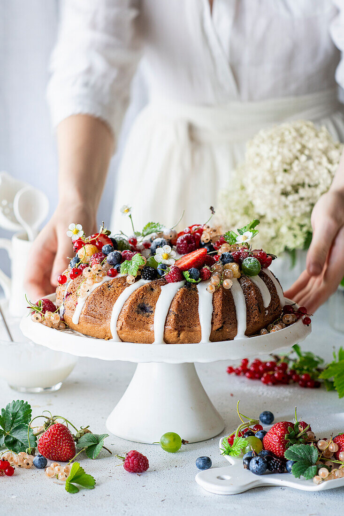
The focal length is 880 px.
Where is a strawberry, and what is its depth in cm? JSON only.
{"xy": [283, 437], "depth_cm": 82.3}
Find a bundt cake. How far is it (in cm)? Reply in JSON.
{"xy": [169, 285], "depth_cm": 86.0}
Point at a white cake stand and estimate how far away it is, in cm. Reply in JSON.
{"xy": [163, 377], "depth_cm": 92.0}
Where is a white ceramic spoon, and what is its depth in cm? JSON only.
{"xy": [31, 209], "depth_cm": 119.2}
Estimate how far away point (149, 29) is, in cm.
136.2
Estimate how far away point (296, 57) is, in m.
1.334
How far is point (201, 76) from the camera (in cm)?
136.3
